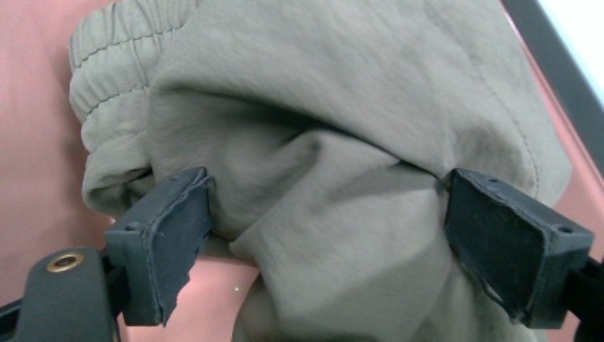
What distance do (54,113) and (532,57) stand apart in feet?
0.611

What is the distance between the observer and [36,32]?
0.351ft

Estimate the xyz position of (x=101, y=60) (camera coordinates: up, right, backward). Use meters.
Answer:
(0.037, -0.066, -0.101)

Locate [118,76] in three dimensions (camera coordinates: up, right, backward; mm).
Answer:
(31, -60, -100)

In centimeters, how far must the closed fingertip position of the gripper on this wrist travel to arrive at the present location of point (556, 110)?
9.6

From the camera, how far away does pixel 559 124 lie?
12.0cm

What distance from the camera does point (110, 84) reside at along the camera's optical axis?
9.9cm

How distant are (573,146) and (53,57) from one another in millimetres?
200

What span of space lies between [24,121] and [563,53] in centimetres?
19.1

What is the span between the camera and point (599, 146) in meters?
0.112

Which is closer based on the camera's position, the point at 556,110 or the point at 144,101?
the point at 144,101

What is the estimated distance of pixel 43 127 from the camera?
10.6 centimetres

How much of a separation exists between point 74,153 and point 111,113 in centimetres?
3.9

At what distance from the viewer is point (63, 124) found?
0.382 feet

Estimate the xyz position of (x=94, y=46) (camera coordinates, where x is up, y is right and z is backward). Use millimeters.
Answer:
(42, -70, -103)

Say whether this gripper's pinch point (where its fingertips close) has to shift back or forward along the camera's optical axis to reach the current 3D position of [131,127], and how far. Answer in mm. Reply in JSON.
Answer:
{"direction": "back", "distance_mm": 28}

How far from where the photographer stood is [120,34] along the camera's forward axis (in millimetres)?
104

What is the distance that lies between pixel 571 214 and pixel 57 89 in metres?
0.203

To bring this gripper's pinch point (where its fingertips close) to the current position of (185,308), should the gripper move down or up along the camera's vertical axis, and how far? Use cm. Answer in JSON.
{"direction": "down", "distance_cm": 5.4}

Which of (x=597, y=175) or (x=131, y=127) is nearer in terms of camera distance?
(x=131, y=127)

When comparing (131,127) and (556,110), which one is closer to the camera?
(131,127)

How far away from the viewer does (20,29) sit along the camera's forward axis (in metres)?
0.101

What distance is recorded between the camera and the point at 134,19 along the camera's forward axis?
0.105m

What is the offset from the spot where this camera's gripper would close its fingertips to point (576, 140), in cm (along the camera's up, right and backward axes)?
(1.9, 9.5, -0.3)
